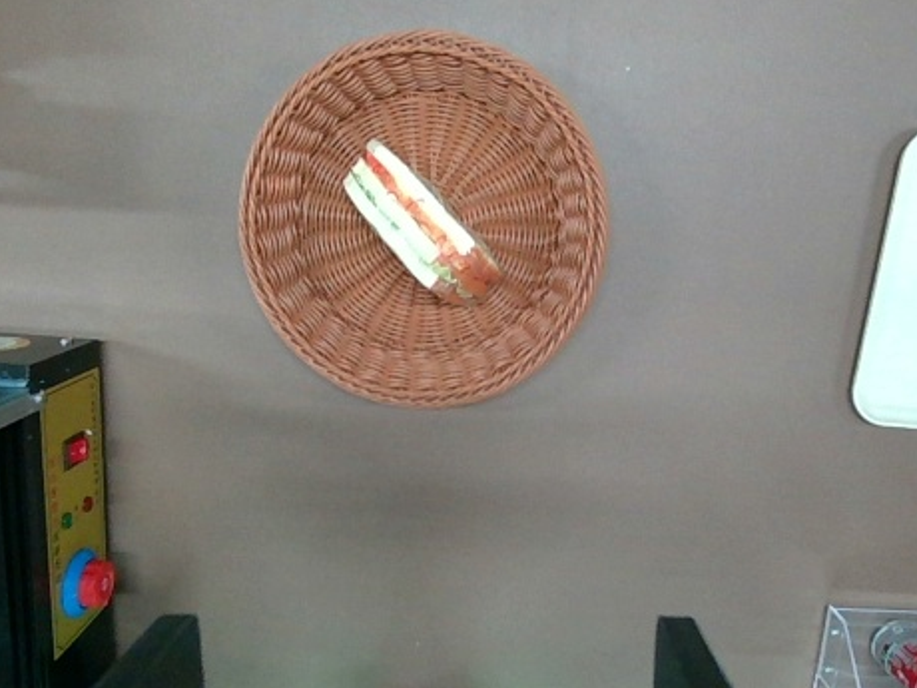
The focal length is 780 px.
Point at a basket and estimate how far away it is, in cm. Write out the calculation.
Pixel: (298, 282)
Endpoints: (404, 402), (443, 32)
Span in the image = √((443 - 404)² + (402 - 32)²) = 372 px
Actual span ≈ 29.2 cm
Distance from the camera = focal length × actual span / span in the image = 780 × 29.2 / 372 = 61.2 cm
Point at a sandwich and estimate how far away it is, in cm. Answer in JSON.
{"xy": [419, 224], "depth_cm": 56.3}
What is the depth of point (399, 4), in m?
0.63
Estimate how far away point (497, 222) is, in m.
0.66
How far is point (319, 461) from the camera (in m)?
0.71
